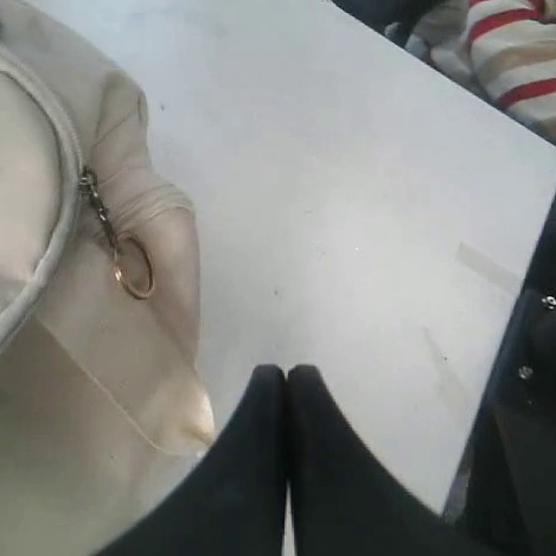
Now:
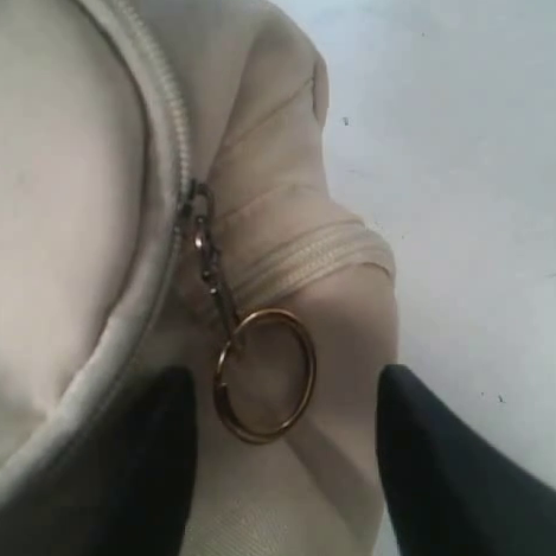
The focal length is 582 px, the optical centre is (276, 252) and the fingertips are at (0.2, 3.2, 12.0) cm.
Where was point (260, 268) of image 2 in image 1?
[117, 209]
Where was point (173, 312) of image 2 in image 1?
[76, 234]
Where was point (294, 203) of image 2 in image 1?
[134, 177]
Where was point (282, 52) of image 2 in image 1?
[120, 91]
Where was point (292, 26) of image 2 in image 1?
[123, 75]
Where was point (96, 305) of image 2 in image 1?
[44, 230]
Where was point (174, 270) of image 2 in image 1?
[79, 211]
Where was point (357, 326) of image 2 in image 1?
[175, 242]
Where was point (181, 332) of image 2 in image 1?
[81, 244]
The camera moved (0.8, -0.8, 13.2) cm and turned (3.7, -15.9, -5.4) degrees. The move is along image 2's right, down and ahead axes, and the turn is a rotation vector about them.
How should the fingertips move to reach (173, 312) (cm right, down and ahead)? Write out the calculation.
In image 1: (76, 234)
Lens distortion: small
With the camera's turn undone = (76, 234) rotated by (-3.7, 15.9, 5.4) degrees = (245, 261)
Disparity in x = 245 - 173 = 72 px
Pixels from centre = 245 - 276 = -31 px
Depth = (focal length × move right - pixels from centre × move ahead) / disparity = (582 × 0.8 - (-31) × 13.2) / 72 = (465.6 - (-409.2)) / 72 = 874.8 / 72 = 12.1 cm
Right of the camera = (x - centre x) × depth / focal length = (173 - 276) × 12.1 / 582 = -2.1 cm
Down from the camera = (y - centre y) × depth / focal length = (312 - 252) × 12.1 / 582 = 1.2 cm
From the fingertips = (right, down, depth) - fingertips = (-2.1, 1.2, 12.1) - (0.2, 3.2, 12.0) = (-2.3, -2.0, 0.1) cm
Would the fingertips close on that exact spot? maybe
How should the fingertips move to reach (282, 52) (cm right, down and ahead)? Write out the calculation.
In image 1: (120, 91)
Lens distortion: small
With the camera's turn undone = (120, 91) rotated by (-3.7, 15.9, 5.4) degrees = (299, 129)
Disparity in y = 129 - 52 = 77 px
Pixels from centre = 129 - 252 = -123 px
Depth = (focal length × move down - pixels from centre × move ahead) / disparity = (582 × (-0.8) - (-123) × 13.2) / 77 = (-465.6 - (-1623.6)) / 77 = 1158 / 77 = 15.0 cm
Right of the camera = (x - centre x) × depth / focal length = (282 - 276) × 15.0 / 582 = 0.2 cm
Down from the camera = (y - centre y) × depth / focal length = (52 - 252) × 15.0 / 582 = -5.2 cm
From the fingertips = (right, down, depth) - fingertips = (0.2, -5.2, 15.0) - (0.2, 3.2, 12.0) = (0.0, -8.4, 3.0) cm
Would the fingertips close on that exact spot? no
